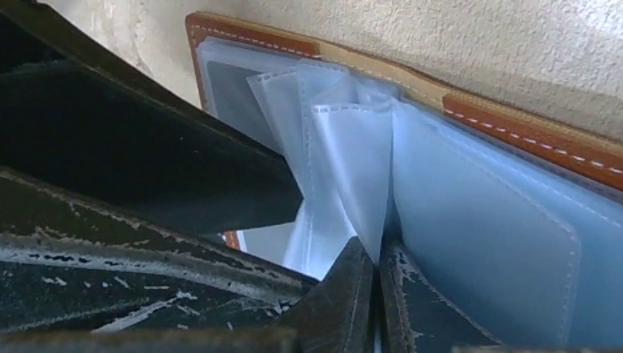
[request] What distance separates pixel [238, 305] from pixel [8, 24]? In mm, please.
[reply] They're about 70 mm apart.
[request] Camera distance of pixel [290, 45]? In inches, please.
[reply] It's roughly 5.7 in from the lens.
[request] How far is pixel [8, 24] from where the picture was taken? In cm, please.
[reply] That's 11.7 cm.
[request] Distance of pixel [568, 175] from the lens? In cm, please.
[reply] It's 9.4 cm away.
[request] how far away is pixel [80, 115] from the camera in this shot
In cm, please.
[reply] Depth: 13.0 cm.
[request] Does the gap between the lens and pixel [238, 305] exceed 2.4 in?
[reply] yes
